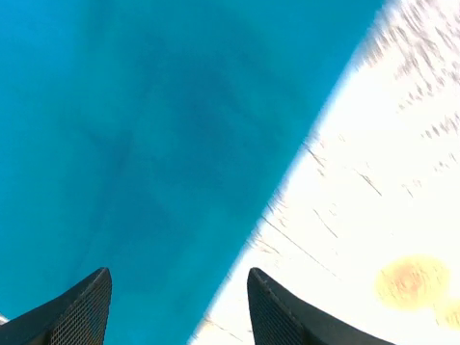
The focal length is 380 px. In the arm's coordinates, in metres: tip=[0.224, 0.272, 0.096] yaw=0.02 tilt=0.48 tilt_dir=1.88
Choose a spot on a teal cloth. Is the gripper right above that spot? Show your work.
Teal cloth: at (118, 130)
Where the gripper would land: (200, 204)
Error right in the picture ≈ -0.046 m
Error up in the picture ≈ 0.042 m
Picture right, in the arm's axes = (cos(yaw), sin(yaw)) = (cos(0.02), sin(0.02)) = (1.000, 0.020)
Picture up, in the arm's axes = (-sin(yaw), cos(yaw)) = (-0.020, 1.000)
Move = error right * picture right + error up * picture up = -0.046 * (1.000, 0.020) + 0.042 * (-0.020, 1.000) = (-0.047, 0.041) m
New position = tip + move = (0.224, 0.272) + (-0.047, 0.041) = (0.177, 0.313) m
Distance to move = sqrt((-0.047)^2 + 0.041^2) = 0.062 m
Lined up (within 0.02 m)? 0.062 >= 0.02, so no
